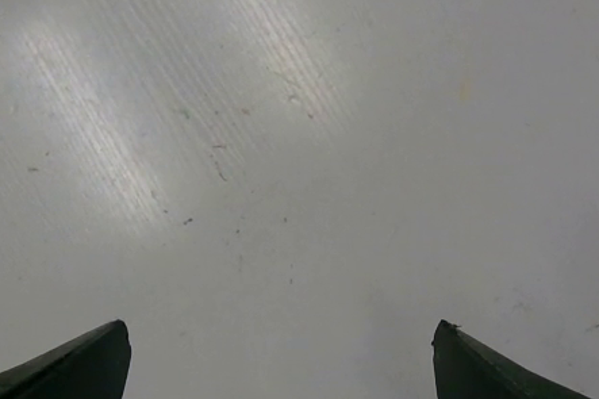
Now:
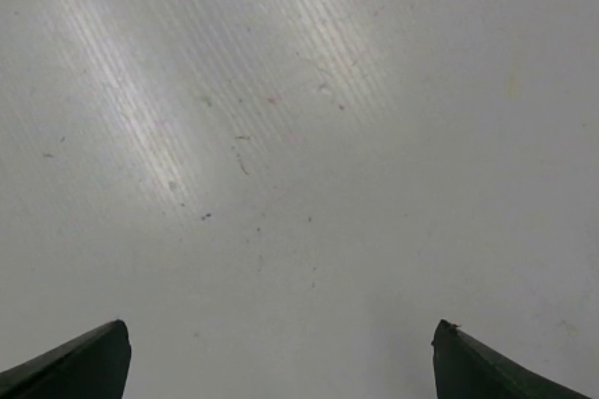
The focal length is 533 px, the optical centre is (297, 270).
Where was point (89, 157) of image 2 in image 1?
[73, 169]
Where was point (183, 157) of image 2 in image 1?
[163, 166]
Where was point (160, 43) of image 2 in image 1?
[138, 61]
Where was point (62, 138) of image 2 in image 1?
[47, 152]
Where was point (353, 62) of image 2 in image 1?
[319, 75]
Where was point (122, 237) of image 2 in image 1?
[107, 244]
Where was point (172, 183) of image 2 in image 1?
[154, 191]
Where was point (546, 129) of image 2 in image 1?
[496, 130]
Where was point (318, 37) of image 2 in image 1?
[286, 52]
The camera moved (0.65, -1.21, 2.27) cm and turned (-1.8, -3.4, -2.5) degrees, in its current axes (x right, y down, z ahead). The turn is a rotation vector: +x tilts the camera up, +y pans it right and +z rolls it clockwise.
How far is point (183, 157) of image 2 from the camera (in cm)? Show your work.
In image 1: (163, 166)
Lens distortion: small
Without the rotation = (163, 166) rotated by (1.8, 3.4, 2.5) degrees = (200, 145)
Disparity in x = 200 - 183 = 17 px
Pixels from centre = 200 - 297 = -97 px
Depth = (focal length × move right - pixels from centre × move ahead) / disparity = (533 × 0.65 - (-97) × 2.27) / 17 = (346.45 - (-220.19)) / 17 = 566.64 / 17 = 33.3 cm
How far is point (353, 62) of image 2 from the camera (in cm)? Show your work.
In image 1: (319, 75)
Lens distortion: small
Without the rotation = (319, 75) rotated by (1.8, 3.4, 2.5) degrees = (360, 57)
Disparity in x = 360 - 353 = 7 px, too small to triangulate
Depth ≈ 30.5 cm
